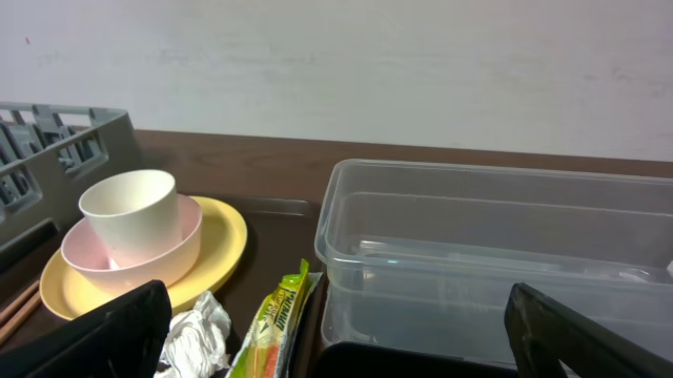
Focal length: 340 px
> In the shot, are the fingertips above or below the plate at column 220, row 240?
below
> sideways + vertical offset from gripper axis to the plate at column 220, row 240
left: 12.3 cm, then down: 13.3 cm
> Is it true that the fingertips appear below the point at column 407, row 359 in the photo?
no
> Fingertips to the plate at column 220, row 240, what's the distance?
around 29.7 cm
